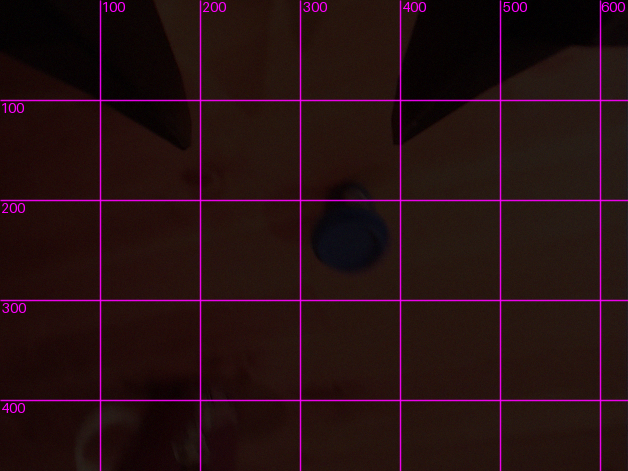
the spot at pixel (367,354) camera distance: 11.9 in
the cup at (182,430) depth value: 11.4 in
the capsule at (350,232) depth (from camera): 7.7 in
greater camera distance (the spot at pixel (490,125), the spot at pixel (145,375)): the spot at pixel (145,375)
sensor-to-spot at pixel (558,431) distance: 13.2 in
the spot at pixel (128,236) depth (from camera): 10.1 in
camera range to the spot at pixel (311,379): 12.6 in
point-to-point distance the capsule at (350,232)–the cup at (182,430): 7.4 in
